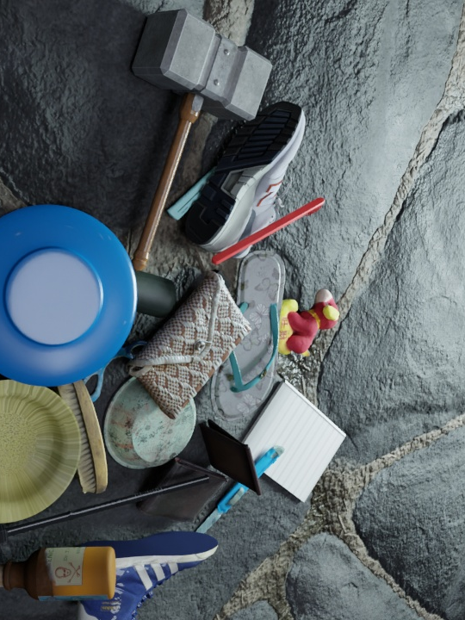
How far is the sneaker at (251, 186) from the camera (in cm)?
112.5
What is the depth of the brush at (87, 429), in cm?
105.9
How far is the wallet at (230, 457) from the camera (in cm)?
119.4
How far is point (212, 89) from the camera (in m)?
0.983
